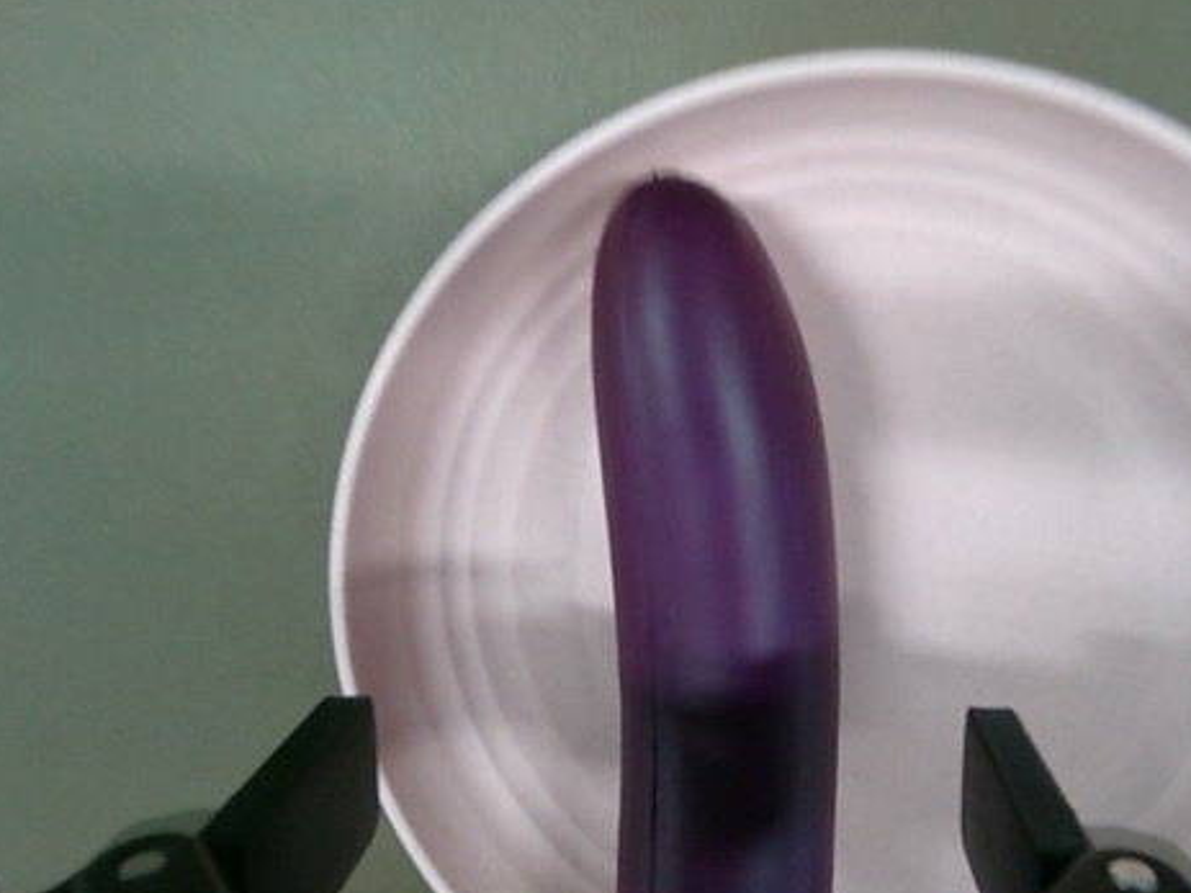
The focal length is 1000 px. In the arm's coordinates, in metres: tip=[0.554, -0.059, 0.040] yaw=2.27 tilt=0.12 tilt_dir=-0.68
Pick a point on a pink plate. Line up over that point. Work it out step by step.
Pink plate: pixel (1151, 505)
Where the gripper would land: (670, 763)
Gap right in the picture ≈ 0.086 m
Gap up in the picture ≈ 0.035 m
Picture right, in the arm's axes = (cos(yaw), sin(yaw)) = (cos(2.27), sin(2.27)) = (-0.644, 0.765)
Picture up, in the arm's axes = (-sin(yaw), cos(yaw)) = (-0.765, -0.644)
Move = gap right × picture right + gap up × picture up = 0.086 × (-0.644, 0.765) + 0.035 × (-0.765, -0.644) = (-0.082, 0.043) m
New position = tip + move = (0.554, -0.059) + (-0.082, 0.043) = (0.472, -0.016) m
Length of the move = √((-0.082)² + 0.043²) = 0.093 m
Already lined up (within 0.02 m)? 0.093 ≥ 0.02, so no
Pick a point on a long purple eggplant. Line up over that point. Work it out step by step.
Long purple eggplant: pixel (706, 395)
Where the gripper would land: (670, 763)
Gap right in the picture ≈ 0.007 m
Gap up in the picture ≈ 0.062 m
Picture right, in the arm's axes = (cos(yaw), sin(yaw)) = (cos(2.27), sin(2.27)) = (-0.644, 0.765)
Picture up, in the arm's axes = (-sin(yaw), cos(yaw)) = (-0.765, -0.644)
Move = gap right × picture right + gap up × picture up = 0.007 × (-0.644, 0.765) + 0.062 × (-0.765, -0.644) = (-0.052, -0.035) m
New position = tip + move = (0.554, -0.059) + (-0.052, -0.035) = (0.502, -0.094) m
Length of the move = √((-0.052)² + (-0.035)²) = 0.063 m
Already lined up (within 0.02 m)? 0.063 ≥ 0.02, so no
